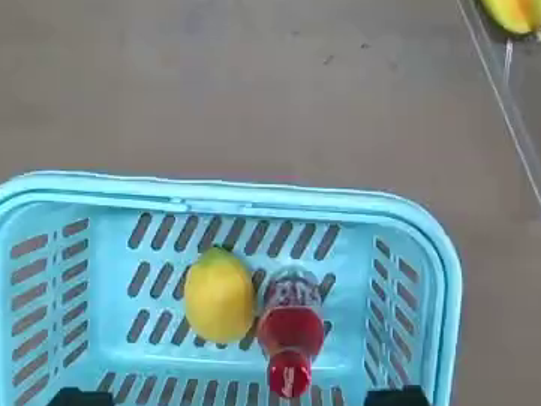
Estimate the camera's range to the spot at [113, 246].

about 21.5 inches

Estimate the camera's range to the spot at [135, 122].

about 21.0 inches

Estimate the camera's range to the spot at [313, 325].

about 16.5 inches

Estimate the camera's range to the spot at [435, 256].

about 14.2 inches

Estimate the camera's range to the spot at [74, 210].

about 19.1 inches

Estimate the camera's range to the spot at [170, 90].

about 20.8 inches

